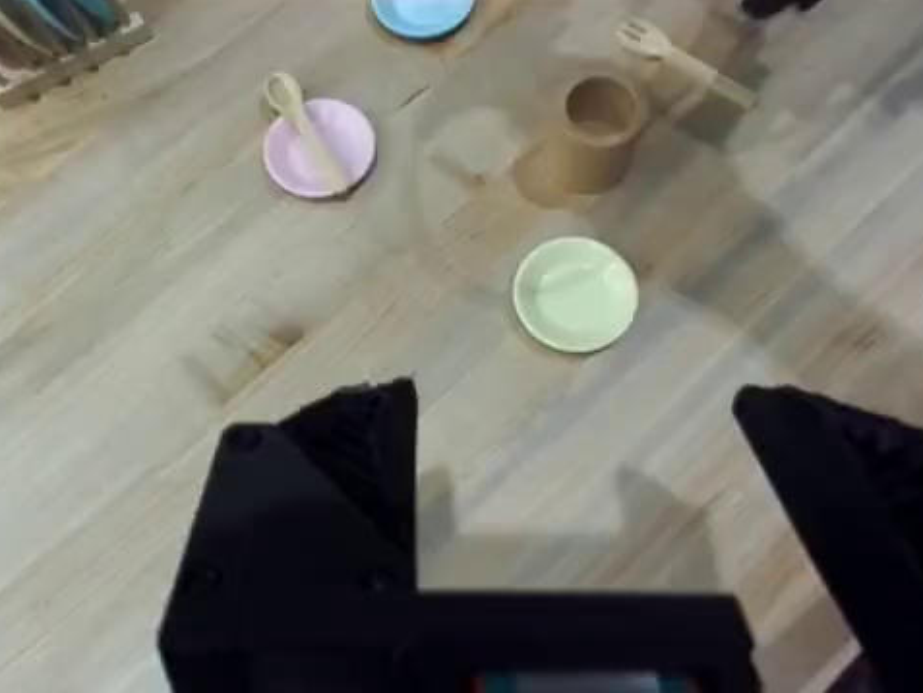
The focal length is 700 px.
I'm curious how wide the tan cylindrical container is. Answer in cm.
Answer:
4.9 cm
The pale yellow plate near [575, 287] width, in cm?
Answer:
7.9 cm
